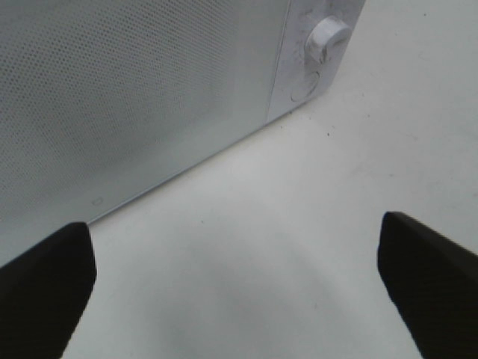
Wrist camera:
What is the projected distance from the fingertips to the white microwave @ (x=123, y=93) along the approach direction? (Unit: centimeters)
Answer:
13.9 centimeters
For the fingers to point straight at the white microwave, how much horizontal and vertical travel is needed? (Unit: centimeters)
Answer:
7.2 centimeters left, then 3.0 centimeters up
